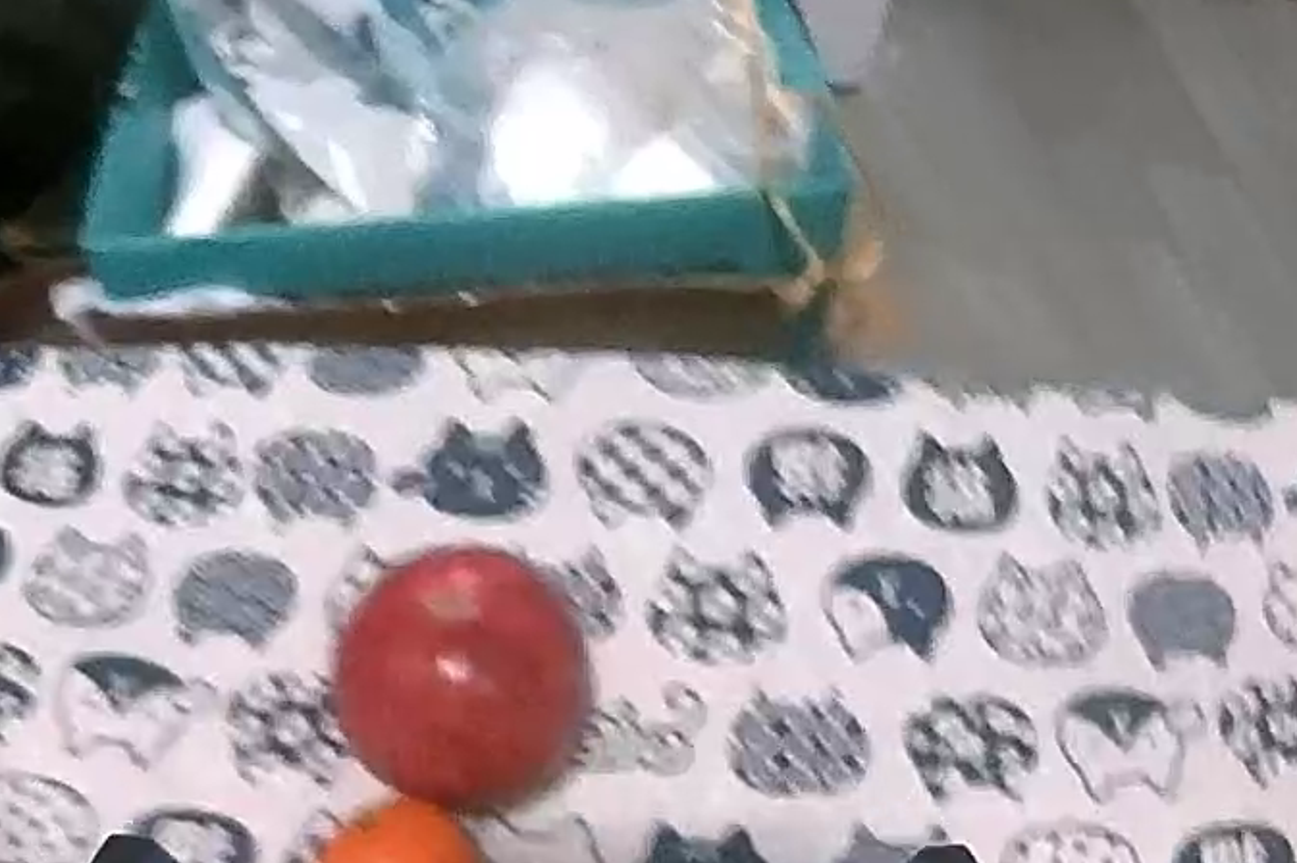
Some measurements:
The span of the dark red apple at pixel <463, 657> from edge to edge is 6.5 centimeters.
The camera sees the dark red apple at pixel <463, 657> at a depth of 29.4 centimeters.
